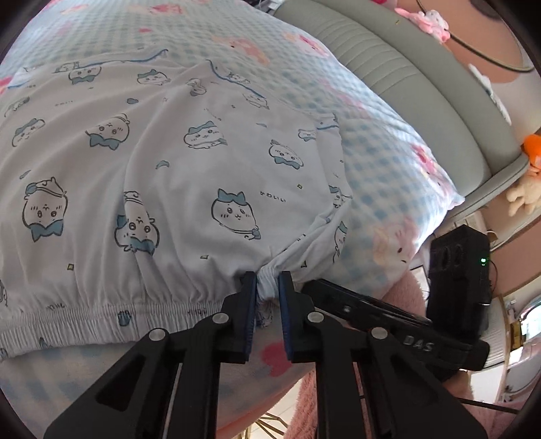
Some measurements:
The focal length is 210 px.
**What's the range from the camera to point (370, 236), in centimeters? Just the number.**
22.9

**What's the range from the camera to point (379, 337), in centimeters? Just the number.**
6.1

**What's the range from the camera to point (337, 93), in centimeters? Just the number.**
41.4

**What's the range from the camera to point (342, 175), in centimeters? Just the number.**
24.5

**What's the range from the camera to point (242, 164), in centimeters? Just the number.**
16.6

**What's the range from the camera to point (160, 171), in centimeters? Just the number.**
12.5

